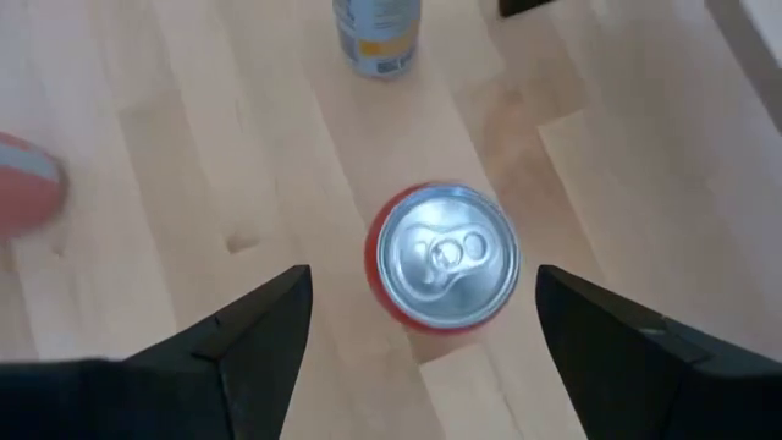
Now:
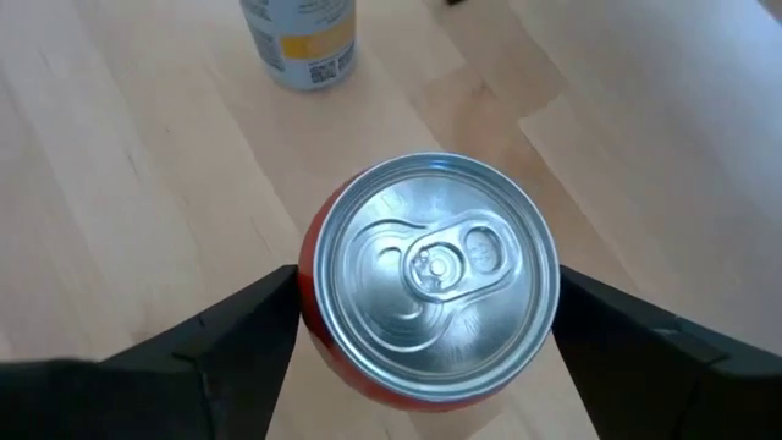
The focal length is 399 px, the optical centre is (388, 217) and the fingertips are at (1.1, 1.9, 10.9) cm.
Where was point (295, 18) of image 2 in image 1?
[372, 32]
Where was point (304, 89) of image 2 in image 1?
[372, 76]
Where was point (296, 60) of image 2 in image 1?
[368, 56]
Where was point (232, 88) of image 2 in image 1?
[316, 68]
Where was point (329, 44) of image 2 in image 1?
[394, 48]
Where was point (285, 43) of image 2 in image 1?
[362, 44]
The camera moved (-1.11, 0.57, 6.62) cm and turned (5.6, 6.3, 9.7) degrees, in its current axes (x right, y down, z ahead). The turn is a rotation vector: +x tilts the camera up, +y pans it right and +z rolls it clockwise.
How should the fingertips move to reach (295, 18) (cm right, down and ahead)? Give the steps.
In image 1: (372, 32)
Lens distortion: small
Corrected for the turn = (372, 32) rotated by (-5.6, -6.3, -9.7) degrees = (302, 84)
Parallax in y = 84 - 18 = 66 px
Pixels from centre = 84 - 217 = -133 px
Depth = (focal length * move down - pixels from centre * move ahead) / parallax = (399 * 0.57 - (-133) * 6.62) / 66 = (227.43 - (-880.46)) / 66 = 1107.89 / 66 = 16.8 cm
Right of the camera = (x - centre x) * depth / focal length = (295 - 388) * 16.8 / 399 = -3.9 cm
Down from the camera = (y - centre y) * depth / focal length = (18 - 217) * 16.8 / 399 = -8.4 cm
Offset = (right, down, depth) - fingertips = (-3.9, -8.4, 16.8) - (1.1, 1.9, 10.9) = (-5.0, -10.3, 5.9) cm
Between the fingers? no
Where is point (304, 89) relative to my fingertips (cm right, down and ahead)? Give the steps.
In image 1: (372, 76)
Lens distortion: small
Corrected for the turn = (372, 76) rotated by (-5.6, -6.3, -9.7) degrees = (309, 125)
Parallax in y = 125 - 89 = 36 px
Pixels from centre = 125 - 217 = -92 px
Depth = (focal length * move down - pixels from centre * move ahead) / parallax = (399 * 0.57 - (-92) * 6.62) / 36 = (227.43 - (-609.04)) / 36 = 836.47 / 36 = 23.2 cm
Right of the camera = (x - centre x) * depth / focal length = (304 - 388) * 23.2 / 399 = -4.9 cm
Down from the camera = (y - centre y) * depth / focal length = (89 - 217) * 23.2 / 399 = -7.4 cm
Offset = (right, down, depth) - fingertips = (-4.9, -7.4, 23.2) - (1.1, 1.9, 10.9) = (-6.0, -9.3, 12.3) cm
Between the fingers? no
